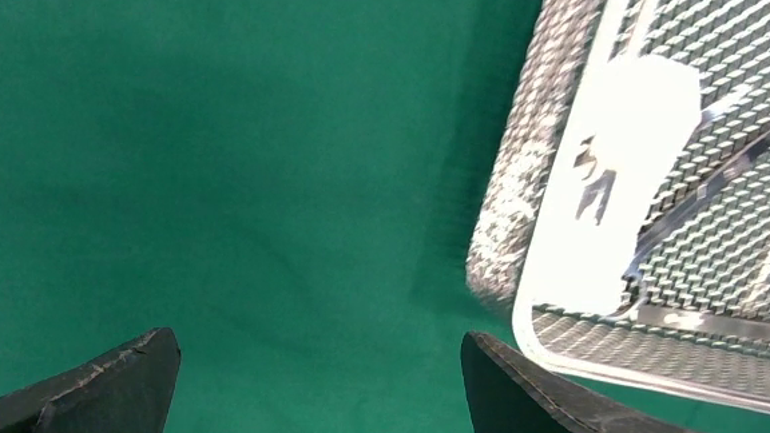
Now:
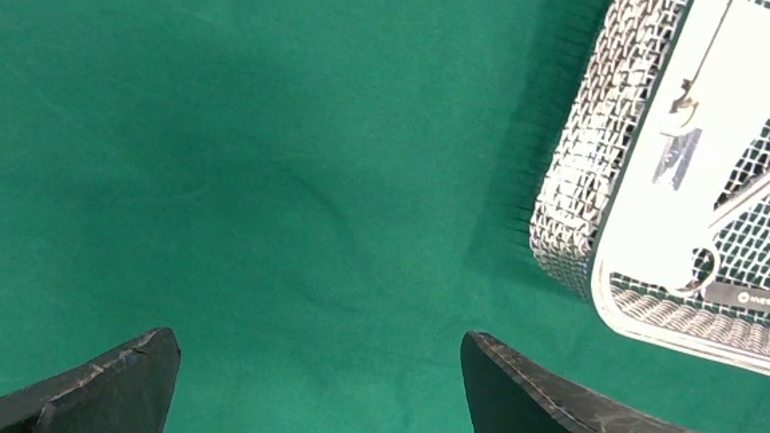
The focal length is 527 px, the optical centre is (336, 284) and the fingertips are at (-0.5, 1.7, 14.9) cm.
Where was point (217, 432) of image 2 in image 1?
out of view
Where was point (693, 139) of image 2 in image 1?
[608, 180]
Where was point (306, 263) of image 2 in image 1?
[258, 305]
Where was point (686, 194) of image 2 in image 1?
[609, 228]
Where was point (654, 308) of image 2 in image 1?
[585, 334]
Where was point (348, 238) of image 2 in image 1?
[297, 281]
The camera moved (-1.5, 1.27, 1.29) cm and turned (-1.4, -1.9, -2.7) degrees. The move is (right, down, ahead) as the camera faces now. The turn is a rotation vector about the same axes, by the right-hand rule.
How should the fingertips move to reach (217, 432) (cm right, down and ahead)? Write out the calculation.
Match in image 1: out of view, so can't triangulate
Depth by eye ≈ 25.7 cm
Right of the camera = (x − centre x) × depth / focal length = (217 − 336) × 25.7 / 527 = -5.8 cm
Down from the camera = (y − centre y) × depth / focal length = (432 − 284) × 25.7 / 527 = 7.2 cm
From the fingertips = (right, down, depth) − fingertips = (-5.8, 7.2, 25.7) − (-0.5, 1.7, 14.9) = (-5.3, 5.5, 10.8) cm
Between the fingers? no
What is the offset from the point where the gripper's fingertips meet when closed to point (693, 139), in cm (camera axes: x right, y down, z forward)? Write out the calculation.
Match in image 1: (608, 180)
Lens distortion: small
Corrected for the turn = (608, 180) rotated by (1.4, 1.9, 2.7) degrees = (637, 178)
Parallax in x = 637 − 693 = -56 px
Pixels from centre = 637 − 336 = 301 px
Depth = (focal length × move right − pixels from centre × move ahead) / parallax = (527 × (-1.5) − 301 × 1.29) / (-56) = (-790.5 − 388.29) / (-56) = -1178.79 / (-56) = 21.0 cm
Right of the camera ≈ 14.4 cm
Down from the camera ≈ -5.9 cm
From the fingertips = (right, down, depth) − fingertips = (14.4, -5.9, 21.0) − (-0.5, 1.7, 14.9) = (14.9, -7.6, 6.1) cm
Between the fingers? no
